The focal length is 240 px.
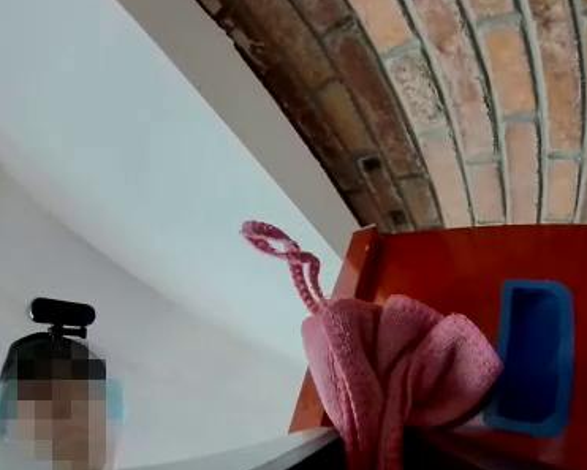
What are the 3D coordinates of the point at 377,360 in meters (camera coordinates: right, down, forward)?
(0.034, 0.052, 0.087)

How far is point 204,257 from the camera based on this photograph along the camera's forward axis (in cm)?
72.4

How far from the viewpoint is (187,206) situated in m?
0.520

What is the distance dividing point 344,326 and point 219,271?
734 mm

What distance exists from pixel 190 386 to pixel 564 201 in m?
2.202

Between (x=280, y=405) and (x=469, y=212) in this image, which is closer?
(x=469, y=212)

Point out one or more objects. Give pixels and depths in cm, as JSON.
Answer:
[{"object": "cloth", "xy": [386, 369], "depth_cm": 8.4}]

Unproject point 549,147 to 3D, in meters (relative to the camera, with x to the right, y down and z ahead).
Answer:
(0.316, -0.150, 0.211)

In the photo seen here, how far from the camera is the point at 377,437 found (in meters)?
0.068

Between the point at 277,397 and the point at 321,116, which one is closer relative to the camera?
the point at 321,116

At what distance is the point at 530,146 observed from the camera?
0.753ft

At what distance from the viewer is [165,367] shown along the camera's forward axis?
62.11 inches

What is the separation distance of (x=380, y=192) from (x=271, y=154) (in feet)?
0.703

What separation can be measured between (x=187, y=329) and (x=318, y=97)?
6.050 ft

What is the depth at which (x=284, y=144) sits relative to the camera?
358 mm

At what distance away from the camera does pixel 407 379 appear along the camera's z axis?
3.09 inches

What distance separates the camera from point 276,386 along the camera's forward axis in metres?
2.017

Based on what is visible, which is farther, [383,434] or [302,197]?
[302,197]
